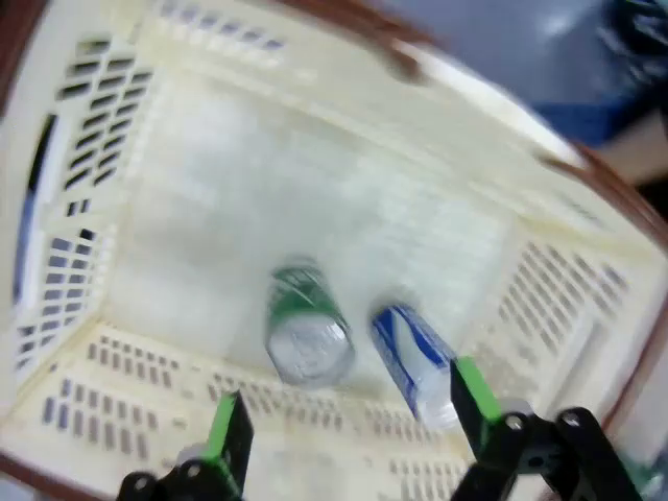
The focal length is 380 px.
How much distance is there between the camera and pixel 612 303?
229mm

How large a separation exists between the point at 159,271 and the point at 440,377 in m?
0.249

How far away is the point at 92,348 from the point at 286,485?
190 mm

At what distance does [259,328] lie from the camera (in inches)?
13.50

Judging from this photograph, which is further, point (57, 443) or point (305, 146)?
point (305, 146)

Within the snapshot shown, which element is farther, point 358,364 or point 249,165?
point 358,364

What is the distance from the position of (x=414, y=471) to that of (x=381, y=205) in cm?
24.2

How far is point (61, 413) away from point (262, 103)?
28.0 centimetres

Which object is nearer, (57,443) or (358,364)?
(57,443)

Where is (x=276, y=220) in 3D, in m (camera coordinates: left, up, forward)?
(0.045, 0.033, 0.326)

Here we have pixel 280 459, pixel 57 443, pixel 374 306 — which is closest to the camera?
pixel 57 443

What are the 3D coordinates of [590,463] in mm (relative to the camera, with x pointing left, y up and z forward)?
(-70, -55, 73)

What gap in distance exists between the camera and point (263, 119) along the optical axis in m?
0.299

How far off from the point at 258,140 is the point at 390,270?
17.3cm

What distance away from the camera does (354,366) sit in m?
0.371

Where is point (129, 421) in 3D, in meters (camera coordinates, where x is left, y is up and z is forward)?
(0.137, -0.112, 0.221)

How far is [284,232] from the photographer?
12.98 inches

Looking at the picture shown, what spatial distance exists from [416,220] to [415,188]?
0.031 meters

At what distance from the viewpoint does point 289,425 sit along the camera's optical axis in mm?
297

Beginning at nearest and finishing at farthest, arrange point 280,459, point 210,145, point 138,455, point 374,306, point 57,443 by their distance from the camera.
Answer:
point 57,443
point 138,455
point 280,459
point 210,145
point 374,306

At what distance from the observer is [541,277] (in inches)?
12.22

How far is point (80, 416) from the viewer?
198 mm

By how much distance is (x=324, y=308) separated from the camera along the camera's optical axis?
0.242 metres
